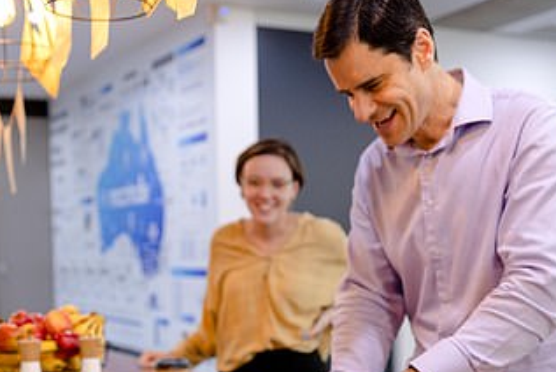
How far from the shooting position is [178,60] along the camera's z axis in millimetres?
5430

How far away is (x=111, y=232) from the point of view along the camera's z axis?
6646 mm

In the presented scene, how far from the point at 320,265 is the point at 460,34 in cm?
297

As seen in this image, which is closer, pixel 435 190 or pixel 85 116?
pixel 435 190

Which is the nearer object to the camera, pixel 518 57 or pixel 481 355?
pixel 481 355

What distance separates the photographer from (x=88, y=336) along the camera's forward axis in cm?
227

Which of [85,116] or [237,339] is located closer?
[237,339]

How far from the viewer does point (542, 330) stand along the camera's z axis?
5.45ft

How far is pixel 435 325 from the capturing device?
6.25ft

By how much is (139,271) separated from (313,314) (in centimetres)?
306

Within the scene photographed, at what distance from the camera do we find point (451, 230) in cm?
187

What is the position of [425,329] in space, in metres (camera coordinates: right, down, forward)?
(0.32, 0.31, 1.94)

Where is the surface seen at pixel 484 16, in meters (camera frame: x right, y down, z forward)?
(1.24, -1.02, 5.53)

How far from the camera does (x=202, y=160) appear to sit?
203 inches

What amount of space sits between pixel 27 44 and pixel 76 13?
2.29 m

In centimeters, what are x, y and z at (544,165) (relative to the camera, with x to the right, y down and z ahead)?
(52, -4, 178)

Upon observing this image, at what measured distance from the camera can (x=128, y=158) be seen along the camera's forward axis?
6260 millimetres

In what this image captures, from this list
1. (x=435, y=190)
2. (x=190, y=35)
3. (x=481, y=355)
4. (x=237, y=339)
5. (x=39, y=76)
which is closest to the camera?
(x=481, y=355)

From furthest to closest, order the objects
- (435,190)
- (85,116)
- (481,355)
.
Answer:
(85,116), (435,190), (481,355)

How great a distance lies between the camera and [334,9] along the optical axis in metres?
1.80

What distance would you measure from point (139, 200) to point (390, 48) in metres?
4.47

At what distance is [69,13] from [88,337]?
847 mm

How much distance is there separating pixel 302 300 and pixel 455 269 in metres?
1.40
